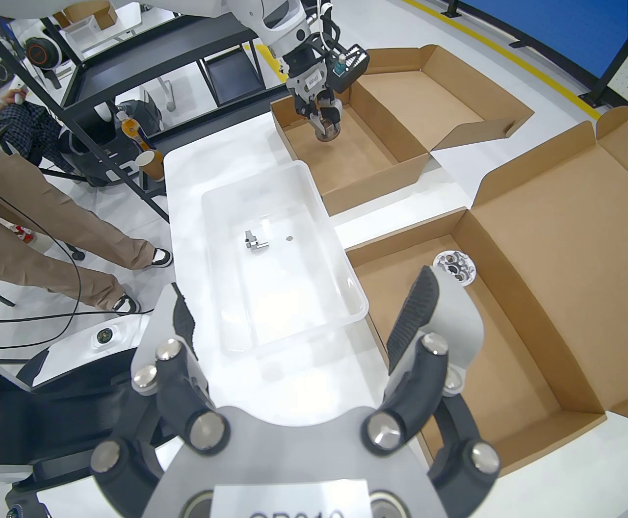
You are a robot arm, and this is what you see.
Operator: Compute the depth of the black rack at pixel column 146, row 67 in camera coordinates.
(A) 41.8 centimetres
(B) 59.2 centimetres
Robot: B
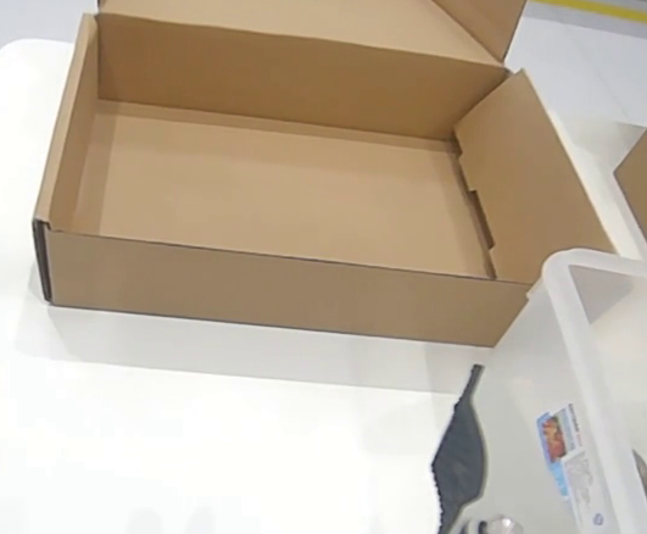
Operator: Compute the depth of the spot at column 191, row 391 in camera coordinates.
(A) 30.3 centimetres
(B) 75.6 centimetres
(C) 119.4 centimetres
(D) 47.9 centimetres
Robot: A
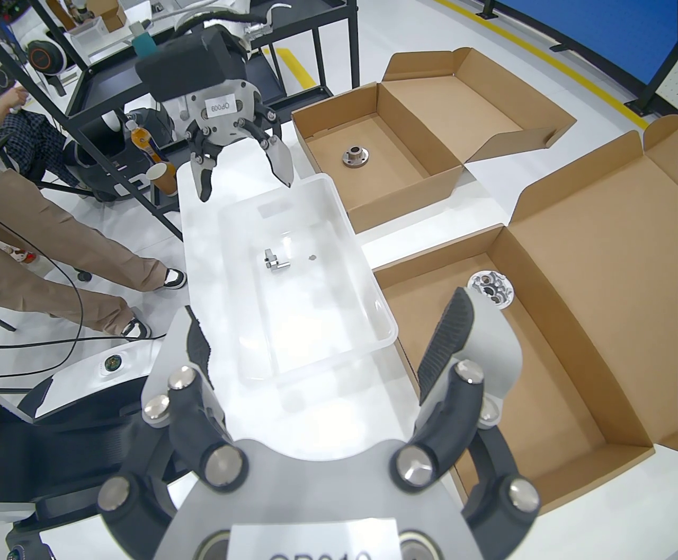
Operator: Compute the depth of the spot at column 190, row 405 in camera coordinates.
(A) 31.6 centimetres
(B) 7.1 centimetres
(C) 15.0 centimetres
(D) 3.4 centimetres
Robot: B
